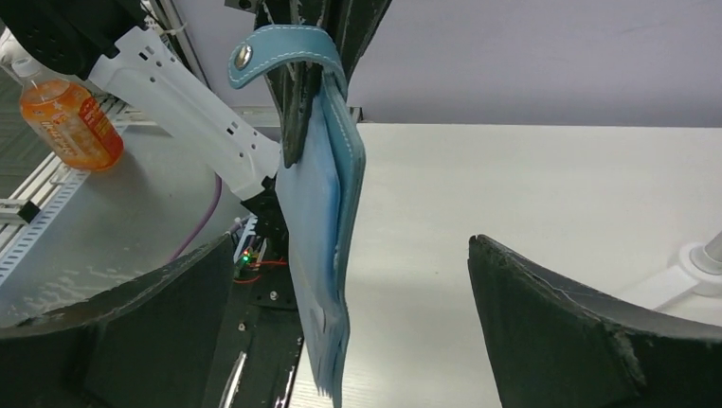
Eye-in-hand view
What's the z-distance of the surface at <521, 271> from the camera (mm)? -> 106
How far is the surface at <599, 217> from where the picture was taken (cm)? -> 55.4
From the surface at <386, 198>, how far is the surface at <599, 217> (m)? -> 0.291
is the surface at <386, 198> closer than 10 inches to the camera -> nope
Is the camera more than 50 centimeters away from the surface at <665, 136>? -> yep
